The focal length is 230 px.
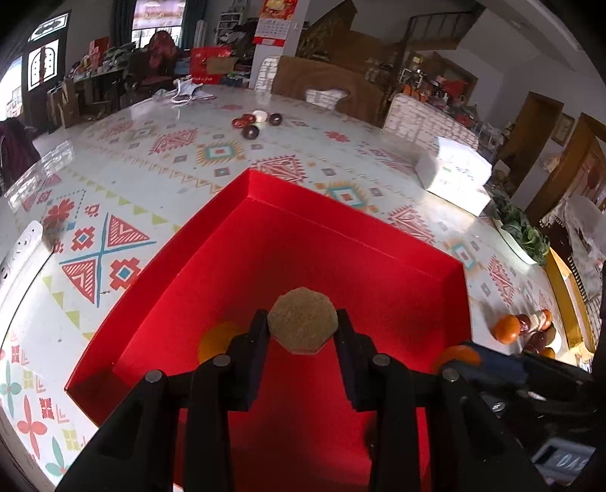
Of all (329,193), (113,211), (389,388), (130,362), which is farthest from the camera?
(329,193)

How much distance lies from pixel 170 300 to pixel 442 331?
0.739ft

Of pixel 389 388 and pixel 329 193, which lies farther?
pixel 329 193

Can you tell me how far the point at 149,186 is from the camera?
0.214m

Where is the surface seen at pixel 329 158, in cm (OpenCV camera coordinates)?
(4.2, -14.9, 33.5)

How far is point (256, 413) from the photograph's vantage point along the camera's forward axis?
11.1 cm

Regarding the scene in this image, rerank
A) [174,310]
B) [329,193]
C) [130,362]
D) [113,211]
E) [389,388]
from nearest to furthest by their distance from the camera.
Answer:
[389,388], [130,362], [174,310], [113,211], [329,193]

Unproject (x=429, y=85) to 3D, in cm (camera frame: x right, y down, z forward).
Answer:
(156.6, -208.2, 195.9)

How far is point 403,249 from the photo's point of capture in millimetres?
207

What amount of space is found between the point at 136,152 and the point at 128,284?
23.4 cm

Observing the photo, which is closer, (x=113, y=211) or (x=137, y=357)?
(x=137, y=357)

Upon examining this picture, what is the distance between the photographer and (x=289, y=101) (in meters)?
0.537

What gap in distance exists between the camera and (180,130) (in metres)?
0.314

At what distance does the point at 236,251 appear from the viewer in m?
0.183

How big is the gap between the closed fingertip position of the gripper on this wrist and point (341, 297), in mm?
56

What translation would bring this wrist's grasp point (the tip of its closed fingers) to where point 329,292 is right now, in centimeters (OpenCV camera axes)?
(2.2, -0.6, 4.7)

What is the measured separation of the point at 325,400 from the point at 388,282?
0.118 metres

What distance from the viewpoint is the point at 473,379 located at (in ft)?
0.253

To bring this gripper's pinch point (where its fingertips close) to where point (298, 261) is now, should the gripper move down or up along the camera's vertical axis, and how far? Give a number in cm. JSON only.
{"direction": "up", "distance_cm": 3.0}

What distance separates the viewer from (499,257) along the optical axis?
0.296 metres

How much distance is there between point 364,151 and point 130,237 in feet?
1.292

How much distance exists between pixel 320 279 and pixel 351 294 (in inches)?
1.10

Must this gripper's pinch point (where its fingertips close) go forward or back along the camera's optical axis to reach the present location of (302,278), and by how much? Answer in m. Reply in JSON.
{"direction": "forward", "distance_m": 0.050}

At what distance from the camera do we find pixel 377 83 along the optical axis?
2440 millimetres

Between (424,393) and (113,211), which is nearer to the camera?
(424,393)

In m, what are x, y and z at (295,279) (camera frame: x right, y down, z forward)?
(-0.005, 0.019, 0.179)

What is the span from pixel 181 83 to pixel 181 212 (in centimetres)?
54.5
